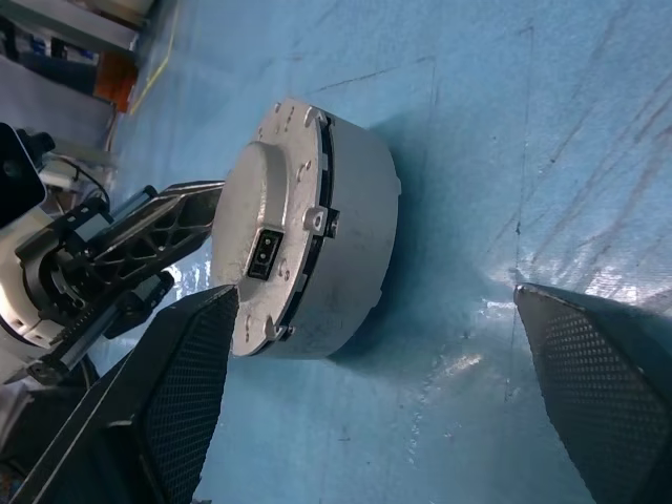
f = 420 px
The depth of the spot at pixel x=216, y=111 exceeds that of the spot at pixel x=301, y=22 by 112 mm.
The spot at pixel x=446, y=425 lies at roughly 119 mm from the camera.
By my estimate, the spot at pixel x=507, y=229 is 115 mm from the camera.
As the crow flies, the spot at pixel x=179, y=338 to the spot at pixel x=507, y=229 is 89 mm.
Of the two, the spot at pixel x=402, y=183 and the spot at pixel x=179, y=338, the farther is the spot at pixel x=402, y=183.
